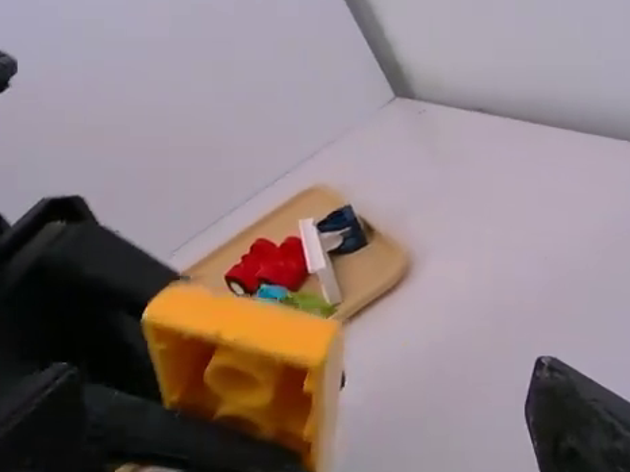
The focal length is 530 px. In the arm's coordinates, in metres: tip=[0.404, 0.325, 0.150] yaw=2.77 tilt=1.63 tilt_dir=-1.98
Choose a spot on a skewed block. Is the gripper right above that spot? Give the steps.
Skewed block: at (252, 365)
Spot straight below the gripper: (304, 390)
Gap right in the picture: about -0.002 m
Gap up in the picture: about -0.005 m, ignoring height (the point only appears above the landing spot because of the viewpoint)
Picture right, in the arm's axes = (cos(yaw), sin(yaw)) = (cos(2.77), sin(2.77)) = (-0.932, 0.363)
Picture up, in the arm's axes = (-sin(yaw), cos(yaw)) = (-0.363, -0.932)
Move = gap right * picture right + gap up * picture up = -0.002 * (-0.932, 0.363) + (-0.005) * (-0.363, -0.932) = (0.004, 0.004) m
Goal = tip + move = (0.404, 0.325) + (0.004, 0.004) = (0.408, 0.329) m
Length of the move = sqrt(0.004^2 + 0.004^2) = 0.006 m
Lined up (within 0.02 m)? 0.006 < 0.02, so yes
